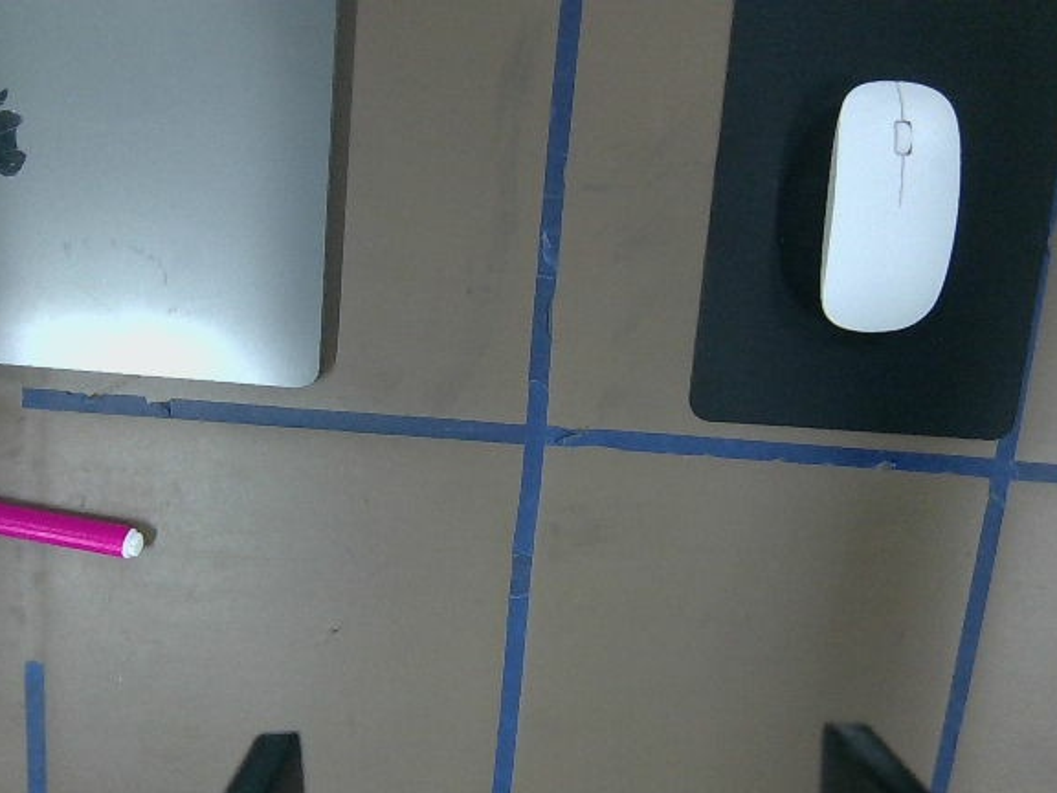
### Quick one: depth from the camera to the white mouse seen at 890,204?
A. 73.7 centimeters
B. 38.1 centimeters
B

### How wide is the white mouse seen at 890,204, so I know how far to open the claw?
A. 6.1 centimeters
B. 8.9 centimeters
A

